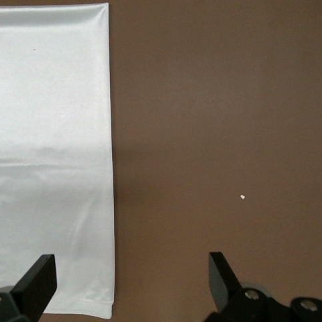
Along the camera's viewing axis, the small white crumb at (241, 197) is 592 mm out.
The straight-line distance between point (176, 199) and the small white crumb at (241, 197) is 147 mm.
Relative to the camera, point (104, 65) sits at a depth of 541 mm.
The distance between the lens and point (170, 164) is 578 mm.
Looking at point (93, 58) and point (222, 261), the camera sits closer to point (222, 261).
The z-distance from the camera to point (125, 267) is 614 mm.
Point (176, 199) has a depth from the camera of 591 mm.
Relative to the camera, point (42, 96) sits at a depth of 547 mm.
